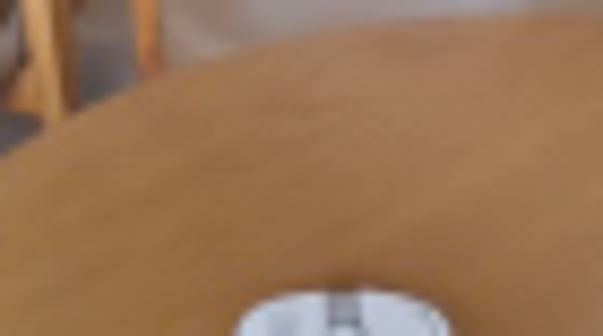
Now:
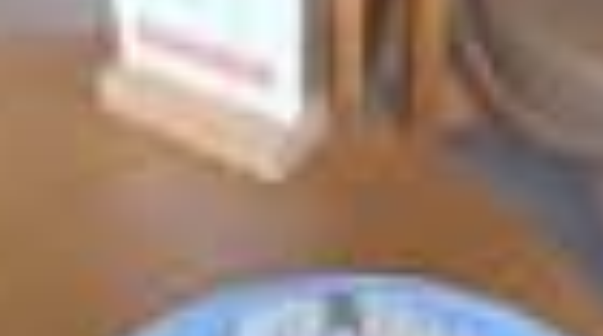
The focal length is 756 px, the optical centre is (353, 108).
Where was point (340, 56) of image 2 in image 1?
out of view
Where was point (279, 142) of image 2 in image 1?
out of view
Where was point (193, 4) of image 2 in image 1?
out of view
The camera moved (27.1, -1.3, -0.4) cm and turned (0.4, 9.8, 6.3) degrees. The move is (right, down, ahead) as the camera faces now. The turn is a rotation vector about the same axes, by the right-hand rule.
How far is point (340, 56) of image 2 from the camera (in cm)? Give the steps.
In image 1: out of view, so can't triangulate
Depth ≈ 74.2 cm
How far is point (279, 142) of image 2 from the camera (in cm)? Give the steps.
In image 1: out of view, so can't triangulate
Depth ≈ 31.5 cm
